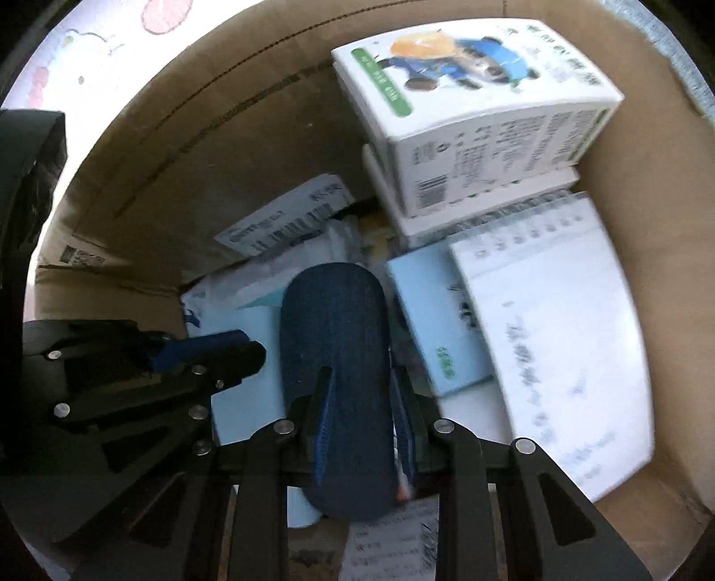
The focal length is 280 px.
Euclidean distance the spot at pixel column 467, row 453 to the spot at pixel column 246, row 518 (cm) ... 6
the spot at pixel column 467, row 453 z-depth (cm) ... 6
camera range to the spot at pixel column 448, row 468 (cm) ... 6
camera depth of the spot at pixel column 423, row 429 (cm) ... 7
